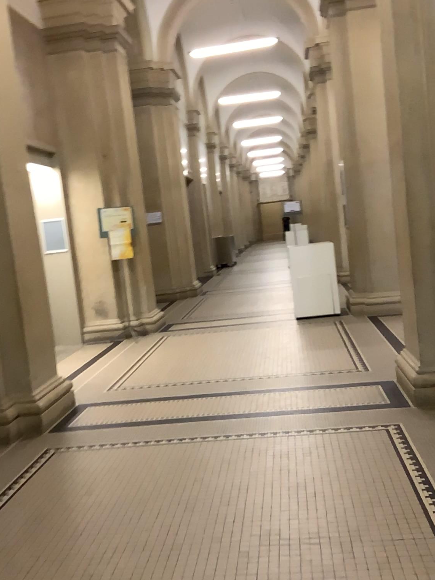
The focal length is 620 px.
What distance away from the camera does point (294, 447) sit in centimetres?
383

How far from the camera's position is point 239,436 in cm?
415

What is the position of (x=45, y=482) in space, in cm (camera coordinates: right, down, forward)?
(-102, 115, 370)

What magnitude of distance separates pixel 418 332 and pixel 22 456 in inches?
113

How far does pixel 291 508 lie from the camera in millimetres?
3047

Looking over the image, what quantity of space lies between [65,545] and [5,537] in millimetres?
376

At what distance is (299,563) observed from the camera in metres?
2.57

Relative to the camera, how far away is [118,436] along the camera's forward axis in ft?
14.4

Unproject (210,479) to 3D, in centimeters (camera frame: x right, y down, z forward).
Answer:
(-4, 106, 350)

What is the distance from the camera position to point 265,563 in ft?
8.51

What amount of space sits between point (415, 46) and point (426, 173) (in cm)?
85

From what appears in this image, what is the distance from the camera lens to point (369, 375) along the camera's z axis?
5.02 meters

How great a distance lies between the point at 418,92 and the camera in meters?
4.15

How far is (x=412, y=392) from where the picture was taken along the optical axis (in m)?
4.39

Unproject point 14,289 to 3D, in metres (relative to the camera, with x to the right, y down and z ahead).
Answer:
(-1.57, -0.01, 4.76)
